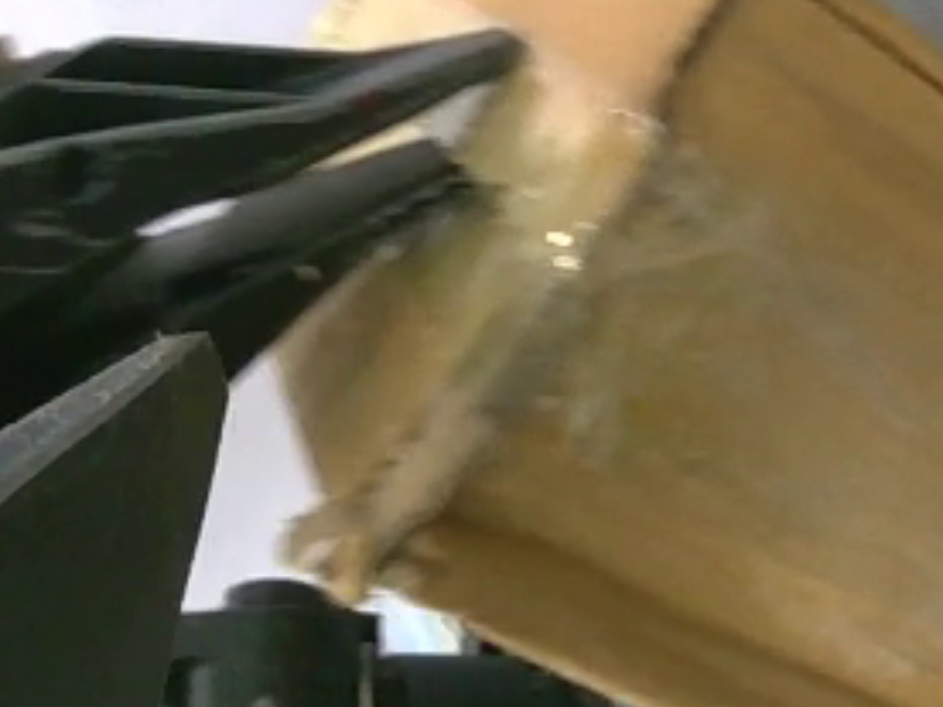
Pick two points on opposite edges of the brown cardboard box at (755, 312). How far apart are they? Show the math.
Real size ~ 10.3 cm
Opposite edges: (554, 663), (915, 35)
Size in the image = sqrt((915 - 554)**2 + (663 - 35)**2) = 724 px
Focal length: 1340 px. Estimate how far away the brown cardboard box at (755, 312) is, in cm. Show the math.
Distance from the camera = focal length * real size / size in the image = 1340 * 10.3 / 724 = 19.1 cm
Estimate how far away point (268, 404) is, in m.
0.76
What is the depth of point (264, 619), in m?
0.43
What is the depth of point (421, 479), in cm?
18.3
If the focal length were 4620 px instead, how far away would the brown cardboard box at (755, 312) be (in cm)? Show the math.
Distance from the camera = focal length * real size / size in the image = 4620 * 10.3 / 724 = 65.7 cm
